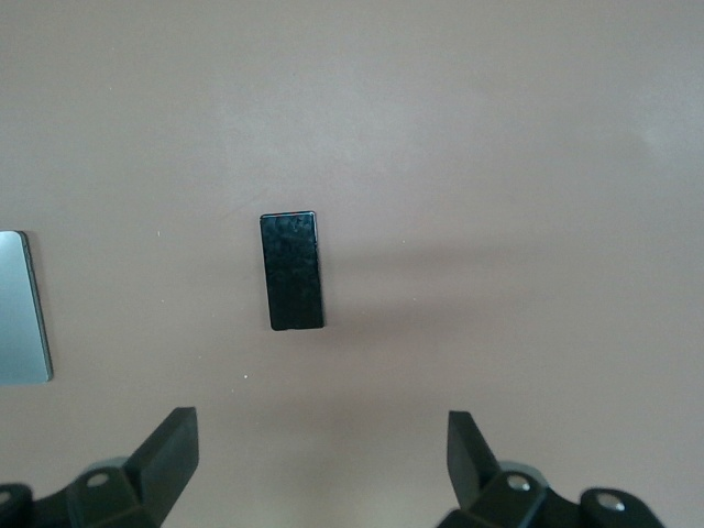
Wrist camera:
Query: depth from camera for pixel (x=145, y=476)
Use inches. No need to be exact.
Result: About 4in from the camera.
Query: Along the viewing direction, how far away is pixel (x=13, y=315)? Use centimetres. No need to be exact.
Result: Its depth is about 57cm.
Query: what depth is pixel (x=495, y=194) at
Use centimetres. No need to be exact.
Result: About 56cm.
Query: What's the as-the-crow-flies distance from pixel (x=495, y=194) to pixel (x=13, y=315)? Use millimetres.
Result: Around 664mm, point to point.
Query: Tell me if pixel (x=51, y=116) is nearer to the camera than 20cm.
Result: No
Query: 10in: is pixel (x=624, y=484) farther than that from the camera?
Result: Yes
